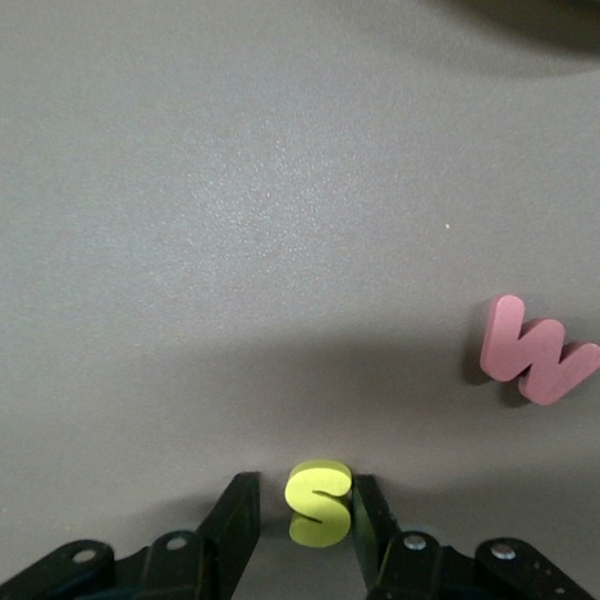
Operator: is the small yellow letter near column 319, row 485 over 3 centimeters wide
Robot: no
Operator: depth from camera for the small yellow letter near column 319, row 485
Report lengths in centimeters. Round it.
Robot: 15 centimeters
